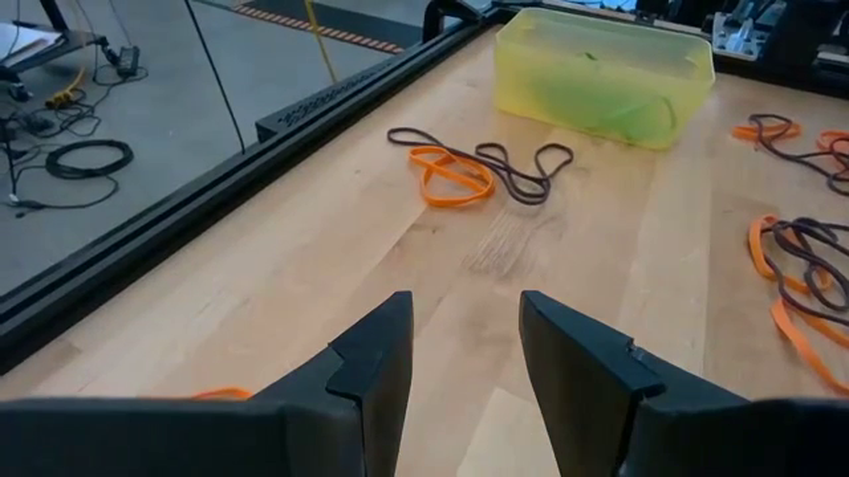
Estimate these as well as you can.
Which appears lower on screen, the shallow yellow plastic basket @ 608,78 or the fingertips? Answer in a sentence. In the image, the fingertips appear lower than the shallow yellow plastic basket @ 608,78.
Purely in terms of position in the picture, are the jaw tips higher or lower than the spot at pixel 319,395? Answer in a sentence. In the picture, the jaw tips appear higher than the spot at pixel 319,395.
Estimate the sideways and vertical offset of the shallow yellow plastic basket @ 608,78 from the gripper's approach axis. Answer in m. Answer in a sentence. The sideways and vertical offset from the gripper's axis to the shallow yellow plastic basket @ 608,78 is 0.143m to the right and 0.063m up.
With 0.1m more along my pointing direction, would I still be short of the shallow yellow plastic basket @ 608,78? Yep.
